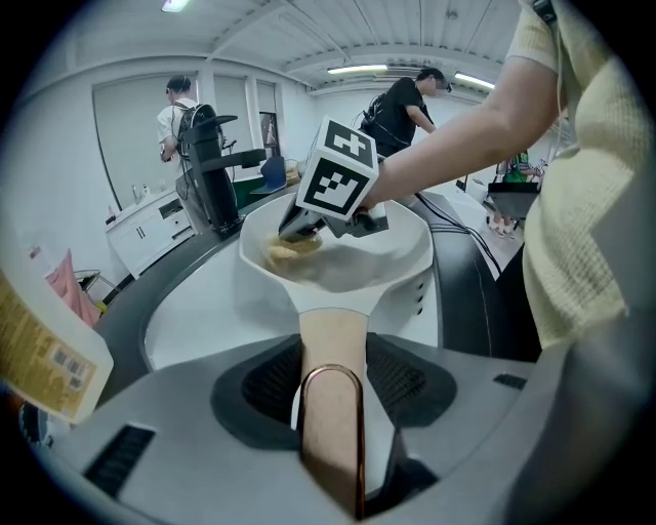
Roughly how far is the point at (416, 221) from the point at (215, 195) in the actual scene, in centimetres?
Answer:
Estimated: 36.1 cm.
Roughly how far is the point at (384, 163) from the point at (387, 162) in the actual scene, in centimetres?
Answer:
Estimated: 0.4 cm.
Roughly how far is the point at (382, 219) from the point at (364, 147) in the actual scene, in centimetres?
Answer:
Estimated: 12.1 cm.
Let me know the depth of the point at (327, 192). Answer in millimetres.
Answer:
Maybe 146 mm.
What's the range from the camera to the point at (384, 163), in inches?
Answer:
The point at (384, 163) sits about 7.0 in away.
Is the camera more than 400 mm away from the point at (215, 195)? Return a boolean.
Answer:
False
